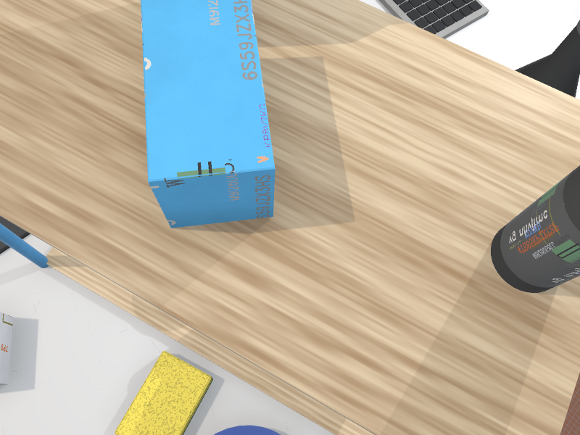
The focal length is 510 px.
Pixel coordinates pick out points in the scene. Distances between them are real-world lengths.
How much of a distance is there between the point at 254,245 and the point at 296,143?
0.265ft

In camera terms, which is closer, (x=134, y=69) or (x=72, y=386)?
(x=134, y=69)

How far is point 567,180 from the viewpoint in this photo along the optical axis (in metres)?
0.253

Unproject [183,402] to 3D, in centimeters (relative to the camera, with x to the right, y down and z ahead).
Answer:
(-11.8, 20.4, 55.8)

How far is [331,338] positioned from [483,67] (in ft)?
0.783

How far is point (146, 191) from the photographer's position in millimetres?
336

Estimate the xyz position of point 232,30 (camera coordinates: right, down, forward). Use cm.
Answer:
(-3.4, -11.1, 30.1)

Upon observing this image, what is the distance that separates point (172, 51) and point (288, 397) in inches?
16.66

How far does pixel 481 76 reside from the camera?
38.3cm

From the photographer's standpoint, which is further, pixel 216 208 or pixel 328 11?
pixel 328 11

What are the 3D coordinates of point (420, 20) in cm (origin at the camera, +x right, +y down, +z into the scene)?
(20.2, -30.5, 78.4)

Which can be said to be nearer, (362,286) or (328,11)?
(362,286)

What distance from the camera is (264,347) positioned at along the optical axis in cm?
30.3

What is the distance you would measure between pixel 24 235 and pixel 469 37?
708 mm

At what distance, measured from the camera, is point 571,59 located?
0.461 meters

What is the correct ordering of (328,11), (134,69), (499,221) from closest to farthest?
(499,221), (134,69), (328,11)

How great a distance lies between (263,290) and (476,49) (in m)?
0.643

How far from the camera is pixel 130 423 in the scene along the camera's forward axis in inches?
21.58

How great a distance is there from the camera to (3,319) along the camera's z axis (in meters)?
0.584

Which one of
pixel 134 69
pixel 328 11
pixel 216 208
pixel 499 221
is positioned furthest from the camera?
pixel 328 11

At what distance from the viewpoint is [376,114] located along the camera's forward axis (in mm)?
367

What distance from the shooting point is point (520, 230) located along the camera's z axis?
29.2 centimetres

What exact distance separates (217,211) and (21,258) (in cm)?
43.9
